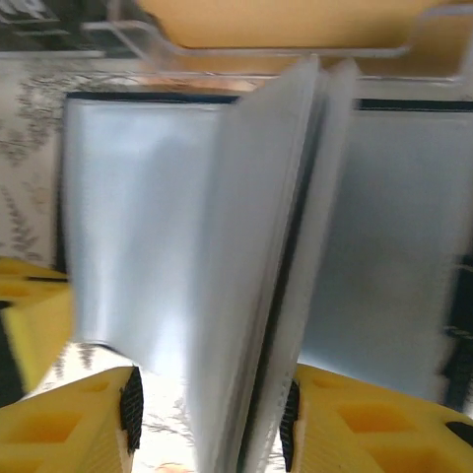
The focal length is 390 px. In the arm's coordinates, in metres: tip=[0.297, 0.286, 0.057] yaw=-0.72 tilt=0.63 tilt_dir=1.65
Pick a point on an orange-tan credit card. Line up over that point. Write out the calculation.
Orange-tan credit card: at (281, 20)
Spot straight below the gripper: (220, 374)
Error right in the picture ≈ 0.013 m
Error up in the picture ≈ 0.093 m
Picture right, in the arm's axes = (cos(yaw), sin(yaw)) = (cos(-0.72), sin(-0.72)) = (0.752, -0.659)
Picture up, in the arm's axes = (-sin(yaw), cos(yaw)) = (0.659, 0.752)
Move = error right × picture right + error up × picture up = 0.013 × (0.752, -0.659) + 0.093 × (0.659, 0.752) = (0.071, 0.061) m
Target = tip + move = (0.297, 0.286) + (0.071, 0.061) = (0.368, 0.347) m
Distance to move = √(0.071² + 0.061²) = 0.094 m
Lined up already (within 0.02 m)? 0.094 ≥ 0.02, so no
